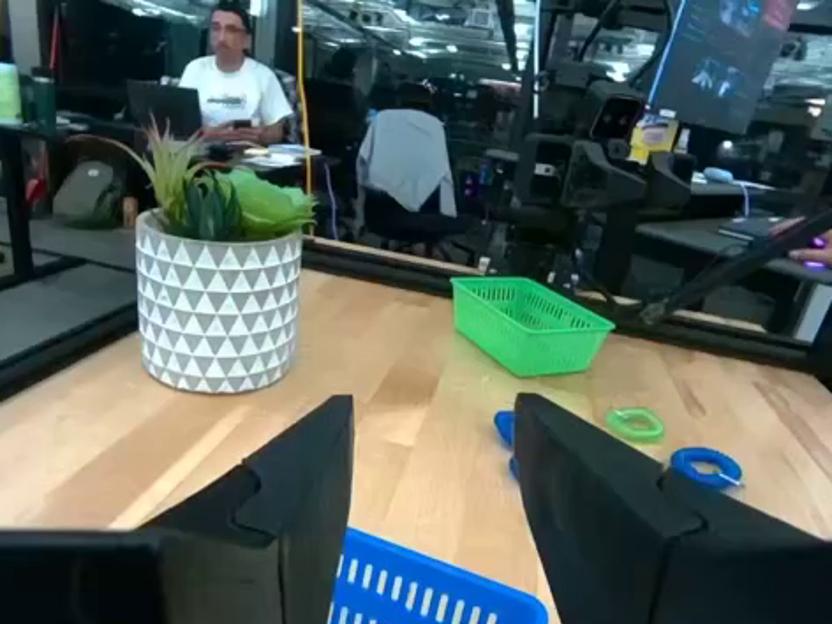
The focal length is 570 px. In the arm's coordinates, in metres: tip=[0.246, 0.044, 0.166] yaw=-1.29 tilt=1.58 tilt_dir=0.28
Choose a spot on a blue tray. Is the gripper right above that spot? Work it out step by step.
Blue tray: pixel (432, 591)
Going straight down, the gripper lands: below the image
Gap right in the image ≈ 0.030 m
Gap up in the image ≈ 0.090 m
Image right, in the arm's axes = (cos(yaw), sin(yaw)) = (cos(-1.29), sin(-1.29)) = (0.277, -0.961)
Image up, in the arm's axes = (-sin(yaw), cos(yaw)) = (0.961, 0.277)
Move = gap right · image right + gap up · image up = 0.030 · (0.277, -0.961) + 0.090 · (0.961, 0.277) = (0.095, -0.004) m
Target = tip + move = (0.246, 0.044) + (0.095, -0.004) = (0.341, 0.040) m
Distance to move = √(0.095² + (-0.004)²) = 0.095 m
Lined up (within 0.02 m)? 0.095 ≥ 0.02, so no
